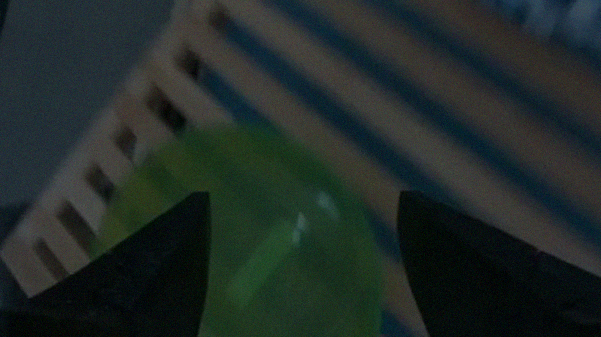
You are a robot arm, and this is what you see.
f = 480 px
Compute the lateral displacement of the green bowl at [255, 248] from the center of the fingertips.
Left by 1.3 cm

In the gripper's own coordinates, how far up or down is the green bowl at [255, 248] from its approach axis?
Down by 6.8 cm

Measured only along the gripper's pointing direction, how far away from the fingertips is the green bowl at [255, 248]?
Approximately 8.9 cm

